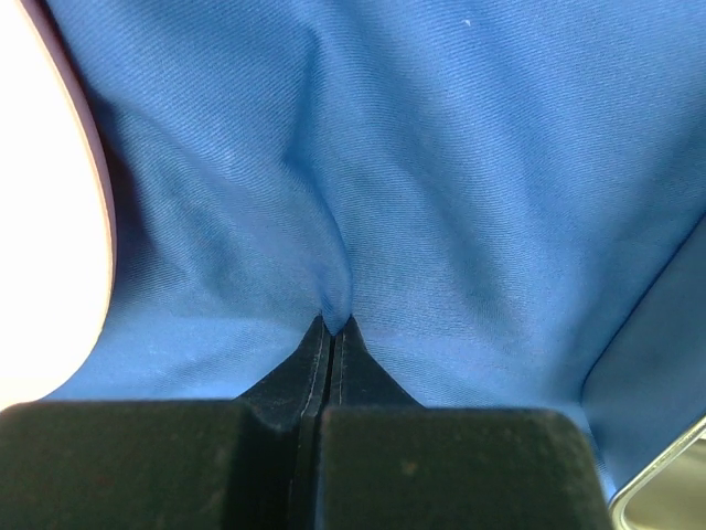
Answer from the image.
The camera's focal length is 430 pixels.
Give me the range from the camera to point (288, 158). Answer in inches.
Answer:
4.2
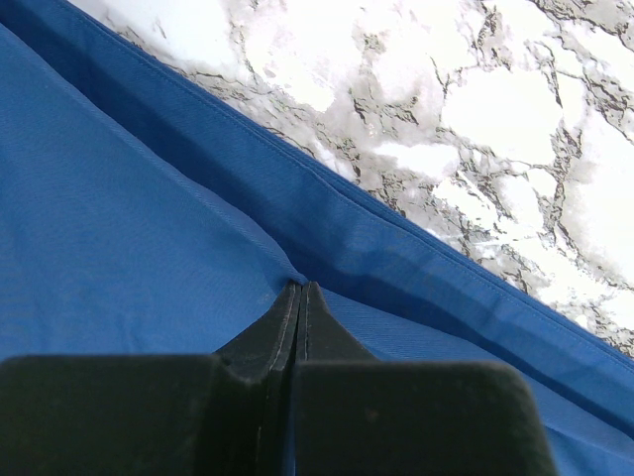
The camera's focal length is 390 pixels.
Give me the range from the camera to point (68, 157). Answer in inches.
Answer:
7.0
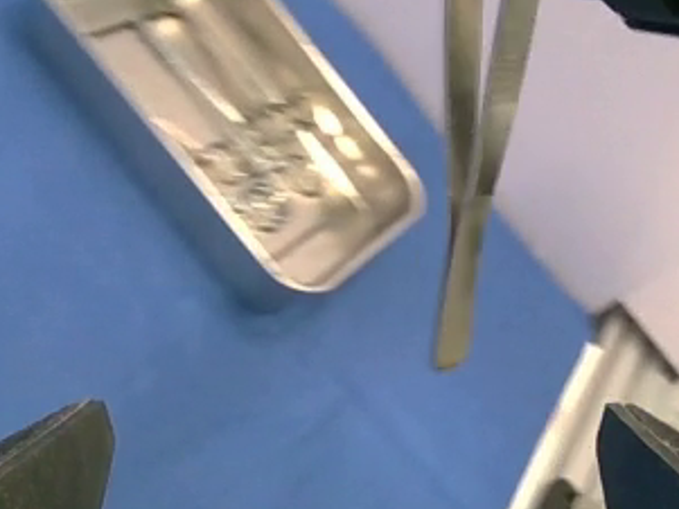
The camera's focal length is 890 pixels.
Give me the range from the camera to point (659, 325). Answer in inches.
Answer:
29.7
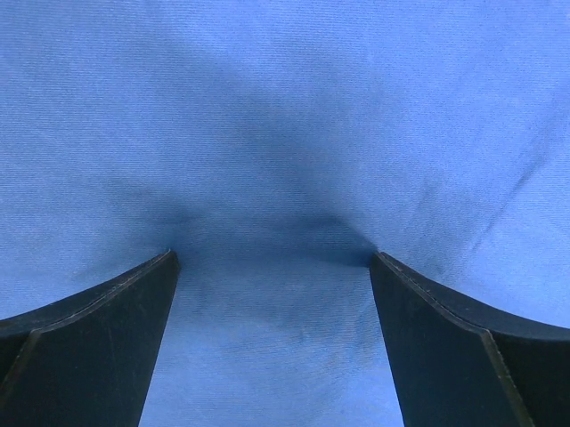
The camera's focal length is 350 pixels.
Give me the range from the camera to point (498, 84). Answer in inches.
Answer:
5.2
